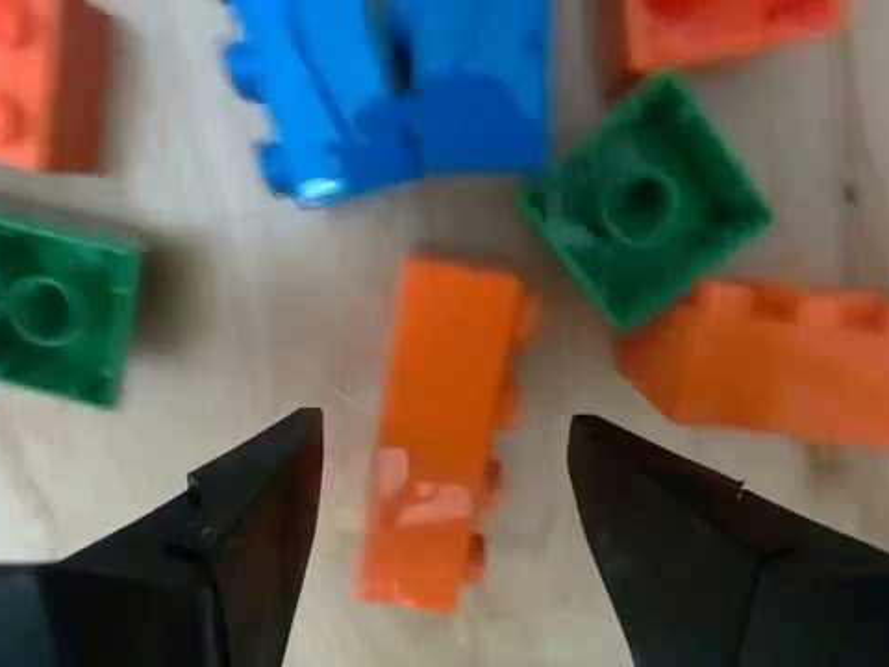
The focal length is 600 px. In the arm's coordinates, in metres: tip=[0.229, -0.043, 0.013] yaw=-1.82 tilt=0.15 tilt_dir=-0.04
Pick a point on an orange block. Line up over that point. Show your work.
Orange block: at (439, 454)
Where the gripper would land: (454, 443)
Offset right in the picture ≈ -0.002 m
Offset up in the picture ≈ 0.001 m
Picture right, in the arm's axes = (cos(yaw), sin(yaw)) = (cos(-1.82), sin(-1.82)) = (-0.247, -0.969)
Picture up, in the arm's axes = (-sin(yaw), cos(yaw)) = (0.969, -0.247)
Move = offset right × picture right + offset up × picture up = -0.002 × (-0.247, -0.969) + 0.001 × (0.969, -0.247) = (0.001, 0.002) m
Target = tip + move = (0.229, -0.043) + (0.001, 0.002) = (0.230, -0.041) m
Length of the move = √(0.001² + 0.002²) = 0.002 m
Already lined up (within 0.02 m)? 0.002 < 0.02, so yes
